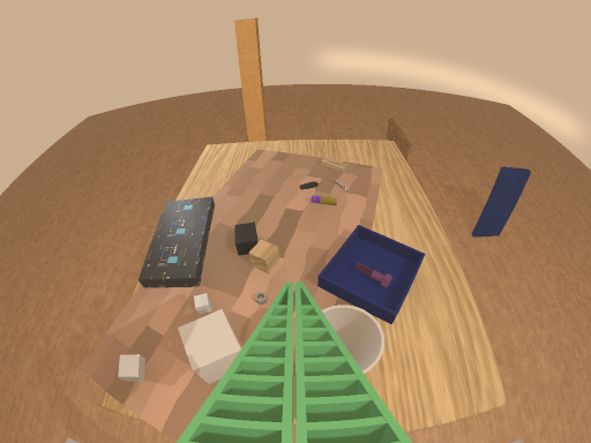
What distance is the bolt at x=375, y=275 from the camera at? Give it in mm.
About 386 mm
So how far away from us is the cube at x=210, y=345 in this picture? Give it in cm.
About 27.3 cm
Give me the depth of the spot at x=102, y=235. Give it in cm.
About 174.6 cm
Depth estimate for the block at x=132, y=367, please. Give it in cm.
About 28.0 cm
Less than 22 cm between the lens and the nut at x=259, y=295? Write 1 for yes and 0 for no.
0
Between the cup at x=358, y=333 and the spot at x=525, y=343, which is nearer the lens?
The cup at x=358, y=333
